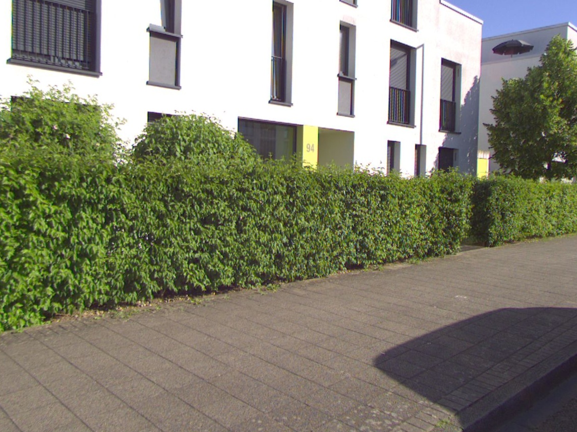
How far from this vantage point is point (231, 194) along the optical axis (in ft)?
19.4

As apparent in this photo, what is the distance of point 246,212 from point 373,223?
8.42ft

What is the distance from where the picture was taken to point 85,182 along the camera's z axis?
4540 mm

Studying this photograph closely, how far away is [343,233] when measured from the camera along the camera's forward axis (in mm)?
7515

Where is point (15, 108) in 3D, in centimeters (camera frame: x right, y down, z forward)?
(-304, -116, 529)

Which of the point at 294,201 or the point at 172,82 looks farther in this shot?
the point at 172,82

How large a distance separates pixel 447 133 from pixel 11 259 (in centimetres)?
1522

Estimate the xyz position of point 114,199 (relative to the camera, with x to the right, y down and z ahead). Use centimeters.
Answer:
(-174, -16, 485)

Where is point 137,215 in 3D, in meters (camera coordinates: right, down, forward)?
(-1.55, 0.00, 5.04)

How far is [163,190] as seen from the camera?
5247 millimetres

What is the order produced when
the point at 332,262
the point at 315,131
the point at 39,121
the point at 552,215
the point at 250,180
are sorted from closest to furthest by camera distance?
1. the point at 39,121
2. the point at 250,180
3. the point at 332,262
4. the point at 315,131
5. the point at 552,215

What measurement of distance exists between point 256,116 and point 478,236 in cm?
566

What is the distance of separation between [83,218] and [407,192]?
5571 mm

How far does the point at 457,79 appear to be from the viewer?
17614 millimetres

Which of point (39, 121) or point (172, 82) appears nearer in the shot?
point (39, 121)

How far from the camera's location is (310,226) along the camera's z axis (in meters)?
6.83

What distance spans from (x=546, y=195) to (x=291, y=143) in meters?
6.74

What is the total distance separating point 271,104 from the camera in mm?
11193

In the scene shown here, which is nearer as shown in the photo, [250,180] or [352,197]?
[250,180]

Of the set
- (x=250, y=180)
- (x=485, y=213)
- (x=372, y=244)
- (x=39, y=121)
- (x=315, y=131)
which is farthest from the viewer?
(x=315, y=131)

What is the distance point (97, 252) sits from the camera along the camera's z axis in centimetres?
466

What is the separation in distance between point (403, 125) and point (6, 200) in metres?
12.7

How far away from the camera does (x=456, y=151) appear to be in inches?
705
